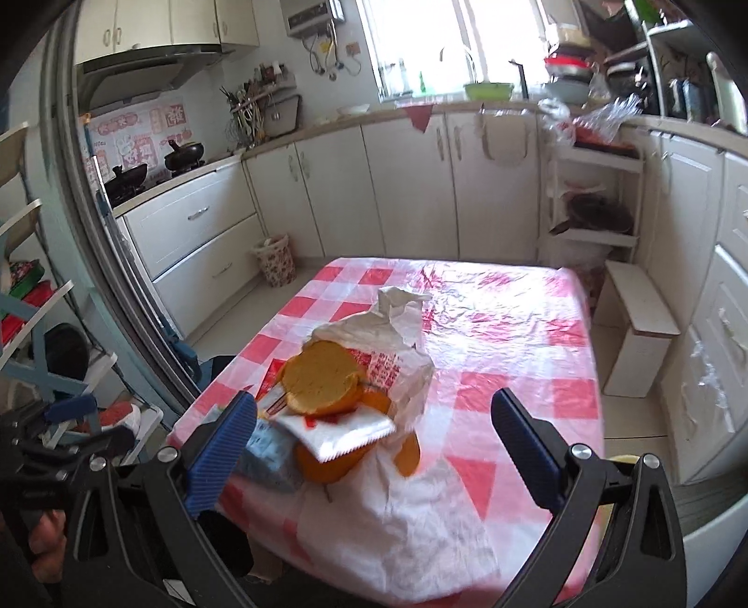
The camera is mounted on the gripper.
(1) Is the width of the peel above 11 centimetres? (Y/N)
Solution: N.
(2) How distant is the carton at (x=271, y=449) from the peel at (x=323, y=379)? (Unit: centimeters) Spell it out.
Solution: Eight centimetres.
(3) Camera distance of the carton? (Unit: centimeters) Spell it out.
Solution: Twenty-three centimetres.
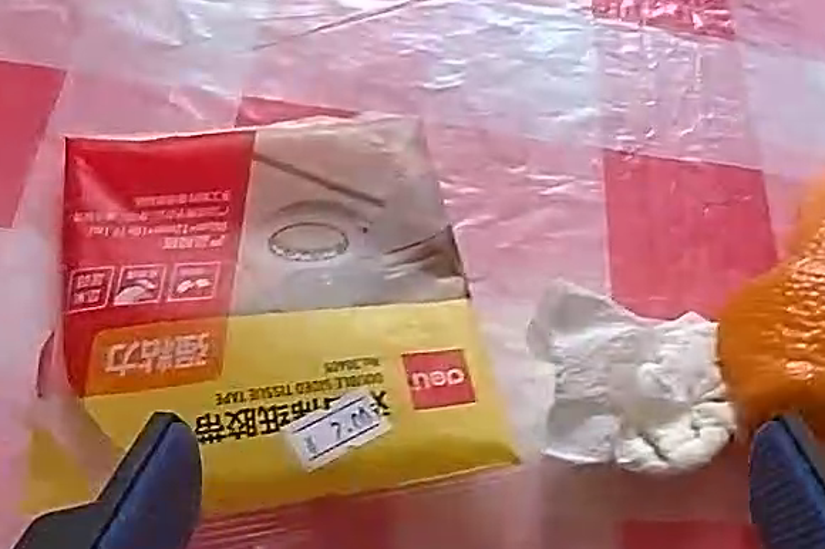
(4) Is the width of the crumpled white tissue above 6 centimetres? (Y/N)
Solution: N.
(5) Camera distance of the crumpled white tissue? (Unit: centimeters) Spell it out.
Solution: Twenty centimetres.
